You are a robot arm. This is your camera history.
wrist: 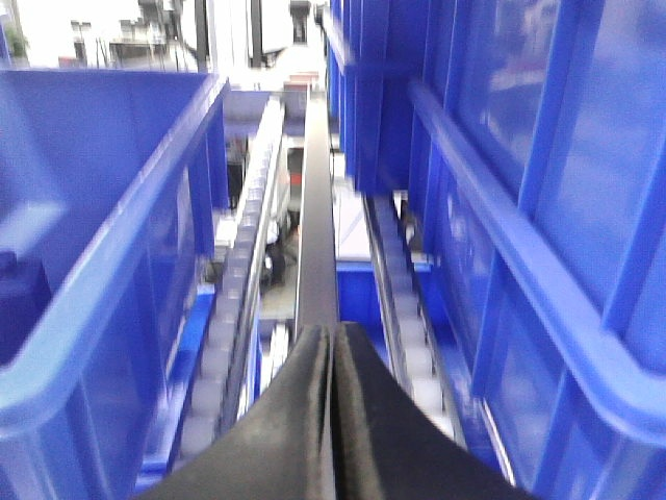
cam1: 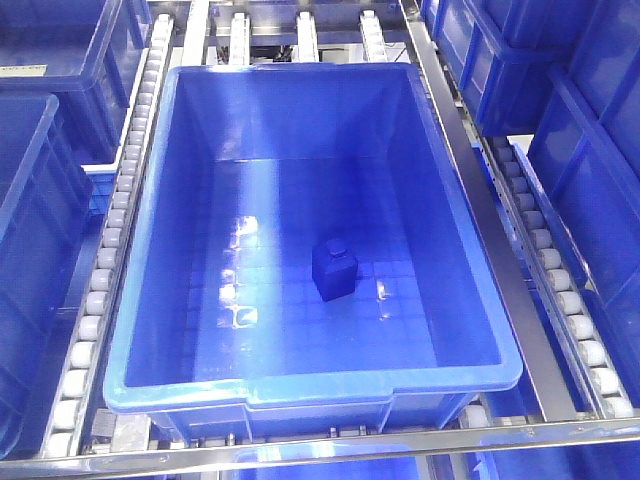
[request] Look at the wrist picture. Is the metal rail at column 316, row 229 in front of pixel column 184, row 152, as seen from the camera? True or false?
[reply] false
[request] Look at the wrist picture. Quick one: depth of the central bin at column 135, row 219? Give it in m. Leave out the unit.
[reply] 0.289
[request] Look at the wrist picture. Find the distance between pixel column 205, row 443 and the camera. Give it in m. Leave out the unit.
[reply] 0.364
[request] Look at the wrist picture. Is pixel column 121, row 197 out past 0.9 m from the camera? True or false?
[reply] false
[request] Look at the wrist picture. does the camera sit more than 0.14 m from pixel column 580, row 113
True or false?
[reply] true
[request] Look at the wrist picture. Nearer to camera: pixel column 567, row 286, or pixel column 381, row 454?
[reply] pixel column 381, row 454
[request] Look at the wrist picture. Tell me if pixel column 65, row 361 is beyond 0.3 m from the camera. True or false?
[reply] false
